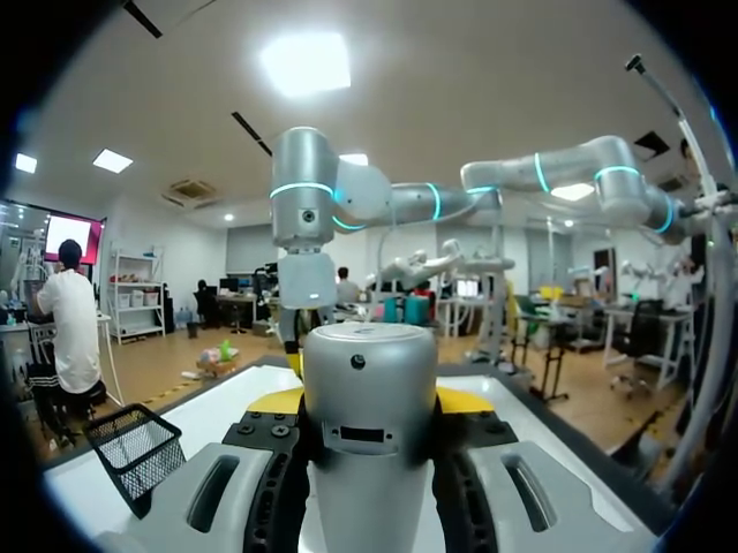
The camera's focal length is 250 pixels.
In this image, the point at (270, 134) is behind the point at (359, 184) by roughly 1.75 m.
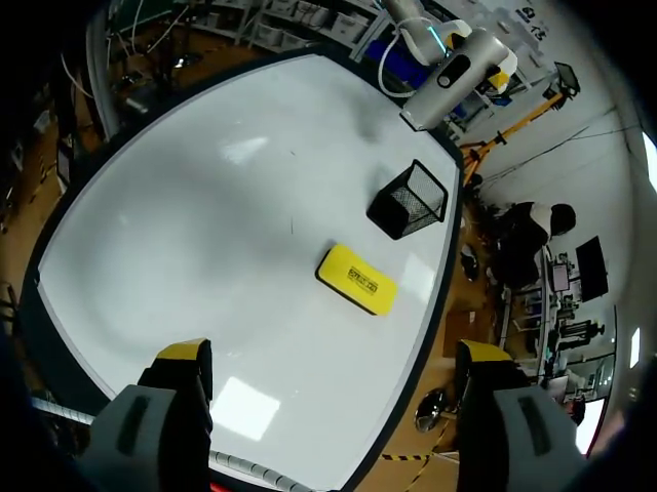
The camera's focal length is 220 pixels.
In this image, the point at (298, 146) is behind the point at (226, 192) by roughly 0.07 m.
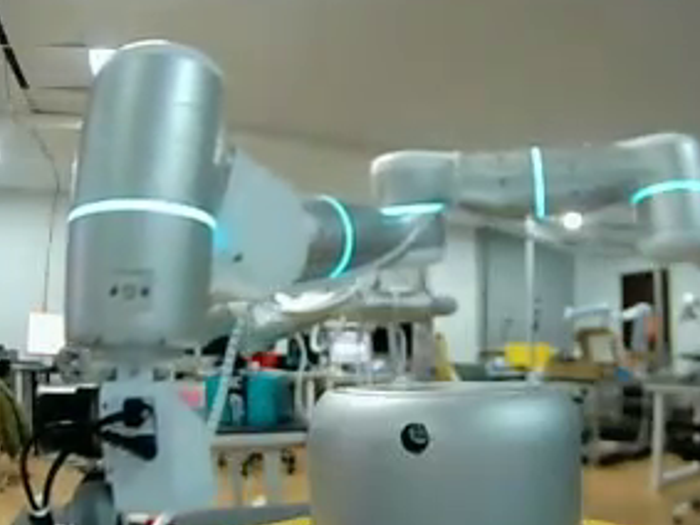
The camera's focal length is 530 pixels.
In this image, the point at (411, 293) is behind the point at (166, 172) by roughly 1.92 m.
